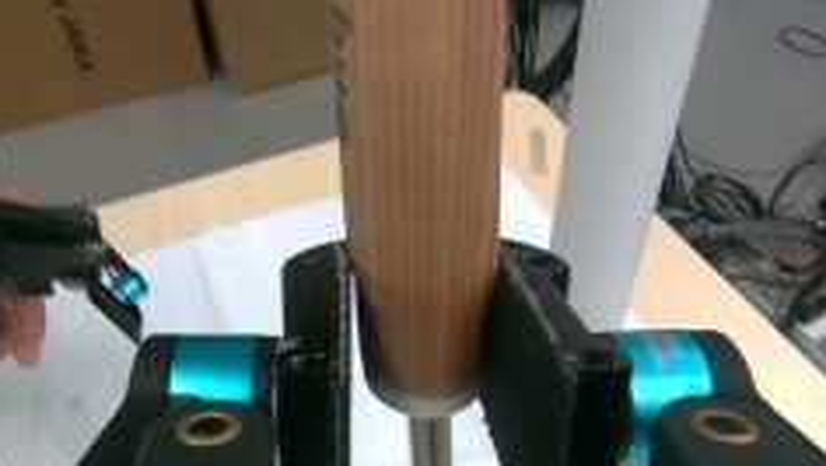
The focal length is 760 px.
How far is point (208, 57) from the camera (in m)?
2.133
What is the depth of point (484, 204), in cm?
8.9
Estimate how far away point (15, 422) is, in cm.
48.5
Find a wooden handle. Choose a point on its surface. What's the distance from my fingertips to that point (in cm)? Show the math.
Where the fingertips would meet: pixel (399, 320), depth: about 11.2 cm
Wooden handle: pixel (414, 247), depth: about 9.0 cm
Forward = object depth - fingertip depth = 9.0 - 11.2 = -2.2 cm
Right of the fingertips: about 0.0 cm
Down from the fingertips: about -1.0 cm
Straight-line distance = sqrt(forward^2 + right^2 + down^2) = sqrt((-2.2)^2 + 0.0^2 + (-1.0)^2) = 2.4 cm
